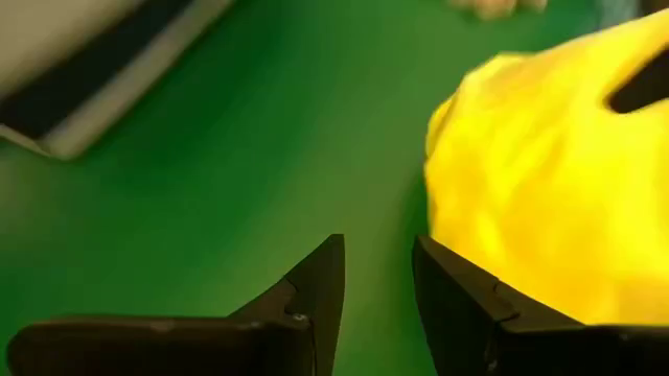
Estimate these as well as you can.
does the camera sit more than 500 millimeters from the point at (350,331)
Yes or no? No
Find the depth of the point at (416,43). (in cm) 37.4 centimeters
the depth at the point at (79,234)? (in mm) 260 millimeters
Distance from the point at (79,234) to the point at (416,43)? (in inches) 14.5 inches
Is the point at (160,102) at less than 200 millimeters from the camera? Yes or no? No
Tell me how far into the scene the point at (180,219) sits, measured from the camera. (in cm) 26.7 centimeters
